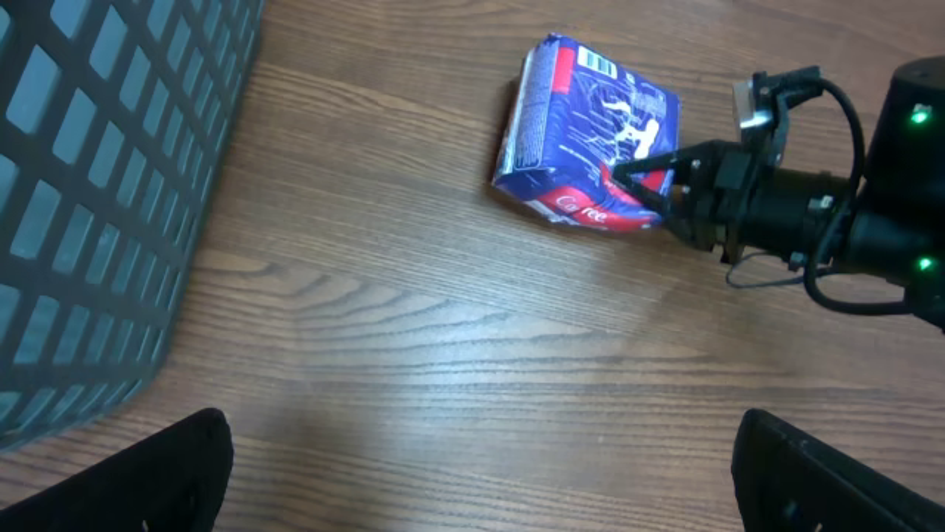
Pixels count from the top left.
**Verify: TCP axis passes within 50 mm of the barcode. (yes/no)**
No.

**The barcode: still ahead of the fingertips after they advance 600 mm in the direction they face? (yes/no)**
No.

